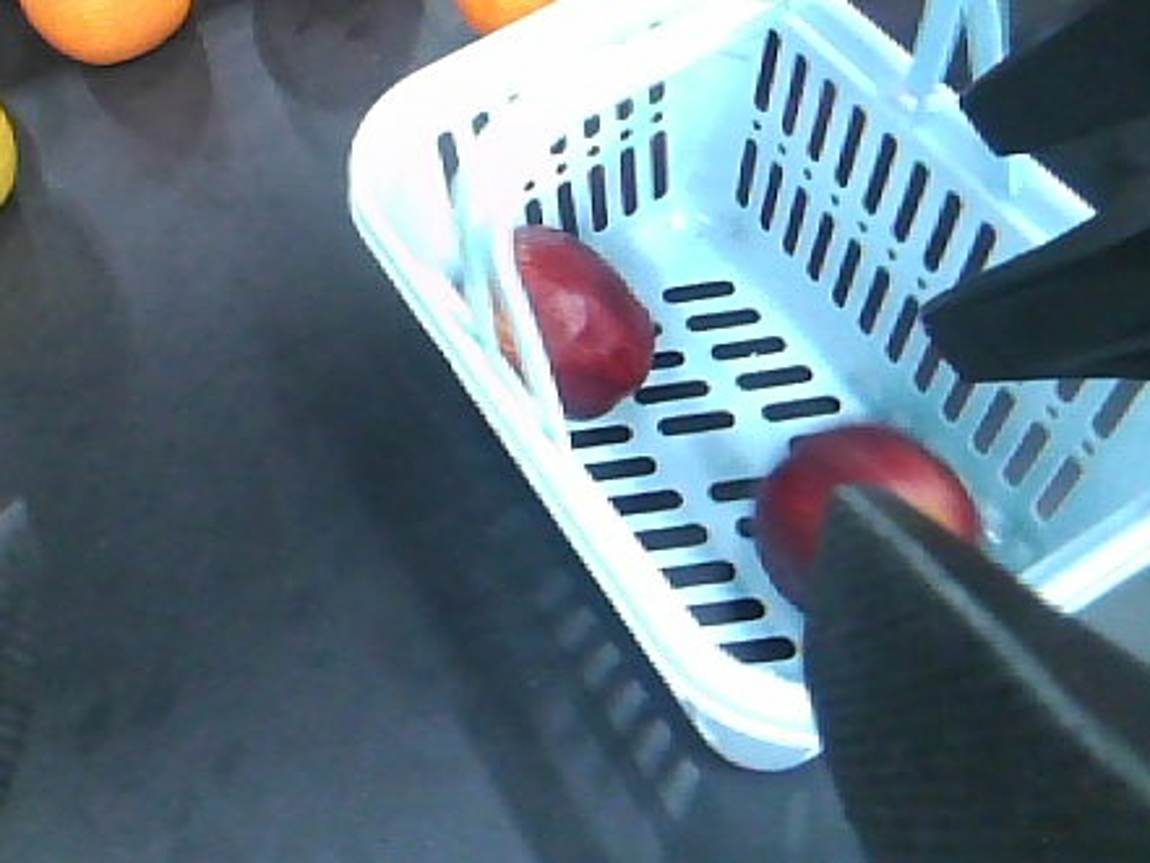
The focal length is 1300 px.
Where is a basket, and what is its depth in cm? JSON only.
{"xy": [408, 181], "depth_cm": 48.5}
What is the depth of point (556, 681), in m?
0.499
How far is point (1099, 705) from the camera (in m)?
0.084
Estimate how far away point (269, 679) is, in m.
0.514
